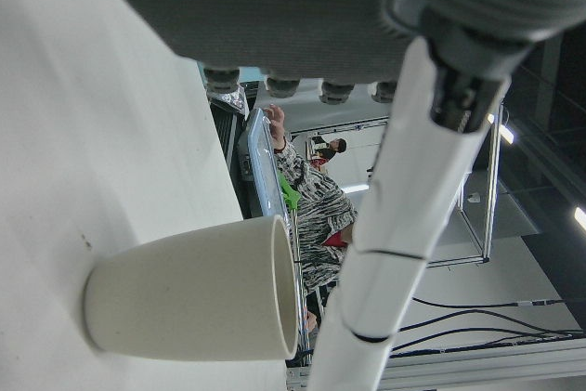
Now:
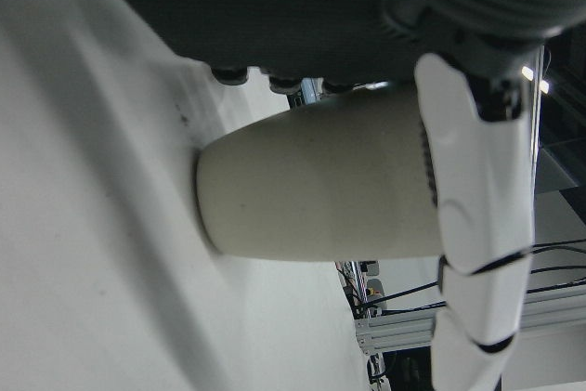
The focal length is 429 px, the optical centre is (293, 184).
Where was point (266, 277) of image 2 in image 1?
hidden
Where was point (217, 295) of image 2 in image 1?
[100, 385]
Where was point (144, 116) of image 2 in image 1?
[45, 258]
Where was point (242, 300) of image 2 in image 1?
[129, 383]
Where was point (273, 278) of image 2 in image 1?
hidden
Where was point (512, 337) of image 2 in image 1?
on the gripper
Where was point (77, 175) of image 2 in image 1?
out of view
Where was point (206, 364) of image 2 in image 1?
out of view
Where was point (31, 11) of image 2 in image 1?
out of view
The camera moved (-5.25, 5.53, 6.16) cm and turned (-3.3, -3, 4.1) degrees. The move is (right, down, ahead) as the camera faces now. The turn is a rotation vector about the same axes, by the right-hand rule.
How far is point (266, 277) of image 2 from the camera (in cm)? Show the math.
Same point in image 1: hidden, so can't triangulate
Depth ≈ 26.2 cm
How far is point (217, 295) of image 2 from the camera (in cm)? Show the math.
Same point in image 1: (100, 385)
Lens distortion: small
With the camera's turn undone = (100, 385) rotated by (3.3, 3, -4.1) degrees = (144, 364)
Disparity in x = 144 − 217 = -73 px
Pixels from centre = 144 − 293 = -149 px
Depth = (focal length × move right − pixels from centre × move ahead) ÷ disparity = (429 × (-5.25) − (-149) × 6.16) ÷ (-73) = (-2252.25 − (-917.84)) ÷ (-73) = -1334.41 ÷ (-73) = 18.3 cm
